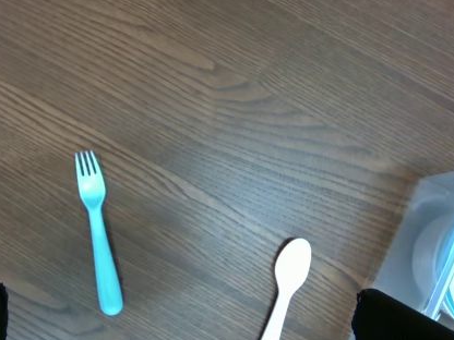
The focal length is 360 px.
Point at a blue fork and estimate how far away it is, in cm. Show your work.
Pixel: (88, 173)
Opposite edges: (86, 151), (111, 315)
Apparent size = √((111 - 86)² + (315 - 151)²) = 166 px
Physical size ≈ 15.9 cm
Depth = focal length · physical size / apparent size = 360 · 15.9 / 166 = 34.5 cm
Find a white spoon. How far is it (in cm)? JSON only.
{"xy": [293, 265], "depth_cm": 34.7}
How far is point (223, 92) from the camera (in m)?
0.365
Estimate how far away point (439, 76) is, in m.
0.378
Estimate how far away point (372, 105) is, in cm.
37.2
